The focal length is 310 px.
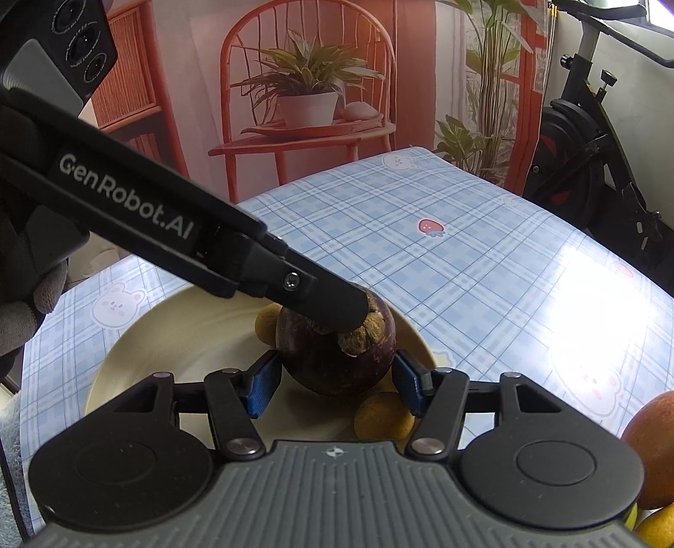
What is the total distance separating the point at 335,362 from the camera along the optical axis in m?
0.118

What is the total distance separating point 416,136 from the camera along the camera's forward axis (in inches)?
30.56

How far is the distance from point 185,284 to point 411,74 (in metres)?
0.738

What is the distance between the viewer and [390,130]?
755mm

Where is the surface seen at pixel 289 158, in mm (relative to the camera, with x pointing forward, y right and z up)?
(758, -106, 302)

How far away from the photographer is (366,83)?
0.665 metres

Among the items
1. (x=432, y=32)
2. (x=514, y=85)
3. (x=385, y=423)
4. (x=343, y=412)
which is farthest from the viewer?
(x=514, y=85)

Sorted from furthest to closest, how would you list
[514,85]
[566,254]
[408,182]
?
[514,85] → [408,182] → [566,254]

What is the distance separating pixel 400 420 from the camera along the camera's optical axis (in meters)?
0.128

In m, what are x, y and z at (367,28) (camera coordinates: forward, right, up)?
(0.568, 0.084, 0.585)

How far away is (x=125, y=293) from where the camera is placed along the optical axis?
0.826 ft

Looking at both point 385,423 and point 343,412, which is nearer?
point 385,423

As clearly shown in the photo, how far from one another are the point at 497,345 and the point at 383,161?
321 mm

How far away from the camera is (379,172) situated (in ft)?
1.299

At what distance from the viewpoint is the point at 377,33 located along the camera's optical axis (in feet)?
1.902

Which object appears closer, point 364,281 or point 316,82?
point 364,281

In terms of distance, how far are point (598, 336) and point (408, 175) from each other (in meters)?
0.293

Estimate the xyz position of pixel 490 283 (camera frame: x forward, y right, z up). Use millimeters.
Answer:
(226, 124, -5)

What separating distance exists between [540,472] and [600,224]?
112.4 cm

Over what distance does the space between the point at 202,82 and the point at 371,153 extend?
46.7 centimetres

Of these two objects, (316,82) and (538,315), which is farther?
(316,82)

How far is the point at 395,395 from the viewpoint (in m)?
0.134

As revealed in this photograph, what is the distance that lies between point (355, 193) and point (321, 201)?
0.042 m
